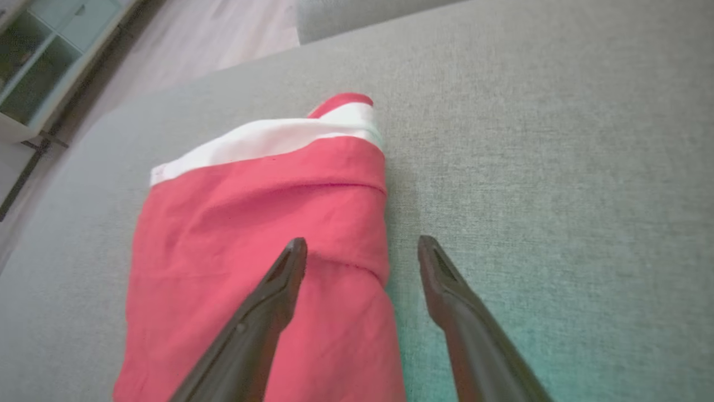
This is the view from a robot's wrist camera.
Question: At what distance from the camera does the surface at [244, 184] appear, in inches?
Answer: 5.6

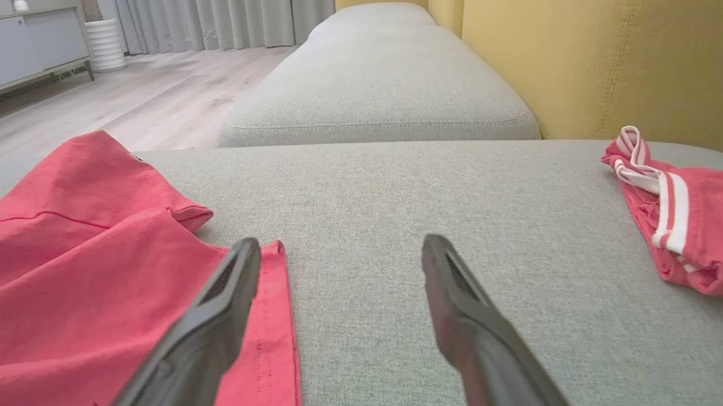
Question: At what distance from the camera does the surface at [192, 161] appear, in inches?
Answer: 16.8

